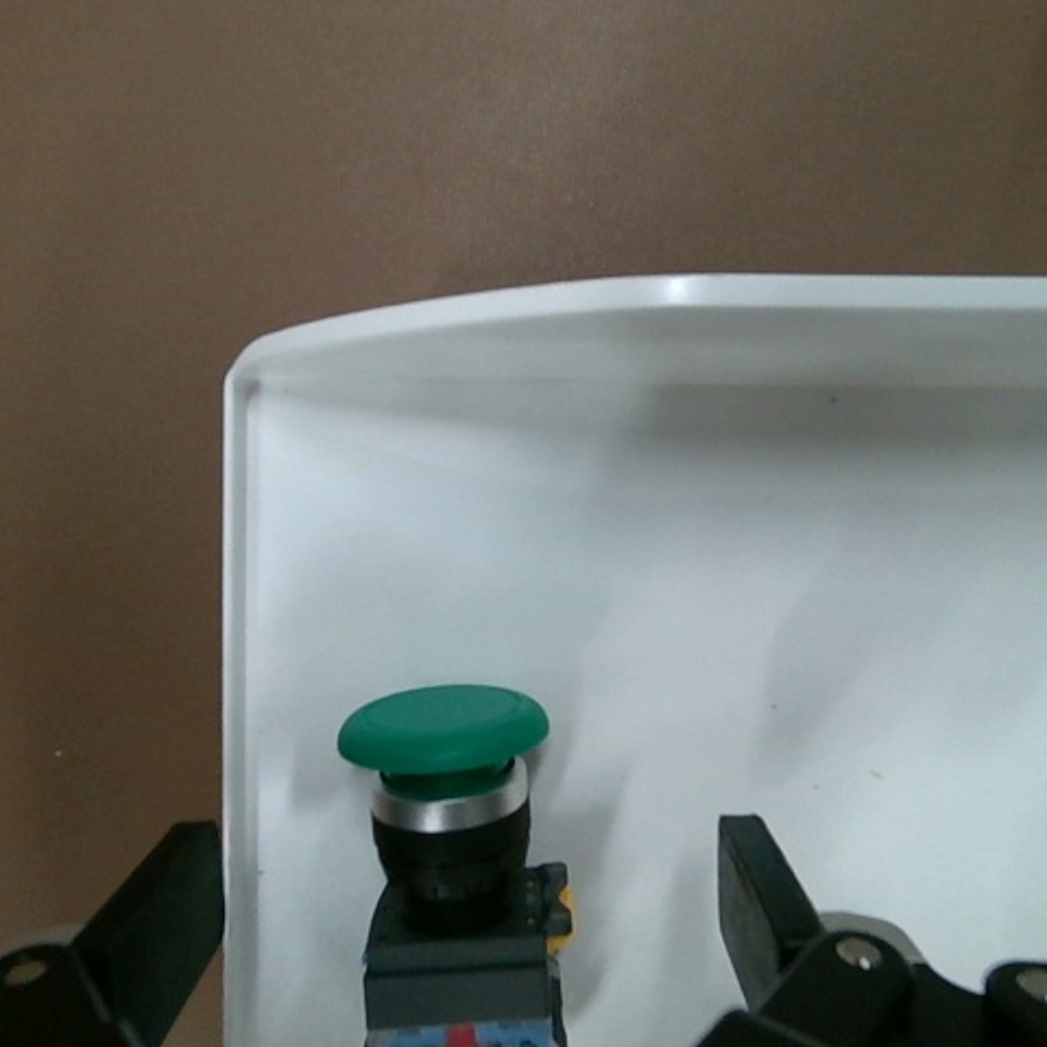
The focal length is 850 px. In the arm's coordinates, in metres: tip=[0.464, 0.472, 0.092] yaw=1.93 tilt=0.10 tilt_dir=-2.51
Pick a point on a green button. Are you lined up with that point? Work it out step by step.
Green button: pixel (450, 729)
Where the gripper would land: (470, 834)
Offset right in the picture ≈ -0.001 m
Offset up in the picture ≈ 0.025 m
Picture right, in the arm's axes = (cos(yaw), sin(yaw)) = (cos(1.93), sin(1.93)) = (-0.352, 0.936)
Picture up, in the arm's axes = (-sin(yaw), cos(yaw)) = (-0.936, -0.352)
Move = offset right × picture right + offset up × picture up = -0.001 × (-0.352, 0.936) + 0.025 × (-0.936, -0.352) = (-0.023, -0.010) m
Goal = tip + move = (0.464, 0.472) + (-0.023, -0.010) = (0.441, 0.462) m
Distance to move = √((-0.023)² + (-0.010)²) = 0.025 m
Lined up (within 0.02 m)? 0.025 ≥ 0.02, so no
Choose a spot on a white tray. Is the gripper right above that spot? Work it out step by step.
White tray: pixel (838, 557)
Where the gripper would land: (470, 834)
Offset right in the picture ≈ 0.076 m
Offset up in the picture ≈ 0.052 m
Picture right, in the arm's axes = (cos(yaw), sin(yaw)) = (cos(1.93), sin(1.93)) = (-0.352, 0.936)
Picture up, in the arm's axes = (-sin(yaw), cos(yaw)) = (-0.936, -0.352)
Move = offset right × picture right + offset up × picture up = 0.076 × (-0.352, 0.936) + 0.052 × (-0.936, -0.352) = (-0.075, 0.053) m
Goal = tip + move = (0.464, 0.472) + (-0.075, 0.053) = (0.389, 0.525) m
Distance to move = √((-0.075)² + 0.053²) = 0.092 m
Lined up (within 0.02 m)? 0.092 ≥ 0.02, so no
